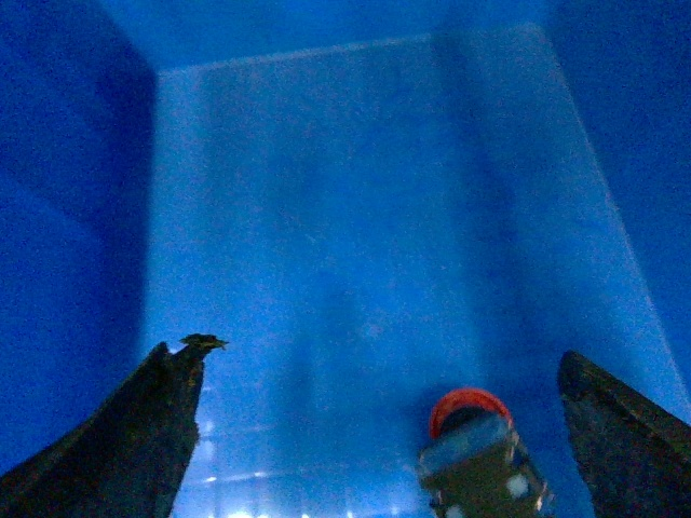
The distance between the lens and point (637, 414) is 7.7 cm.
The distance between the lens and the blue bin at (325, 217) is 28.0 cm.
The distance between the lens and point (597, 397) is 8.6 cm.
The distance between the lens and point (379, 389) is 23.7 cm.
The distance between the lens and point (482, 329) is 24.5 cm.
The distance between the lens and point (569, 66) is 29.8 cm.
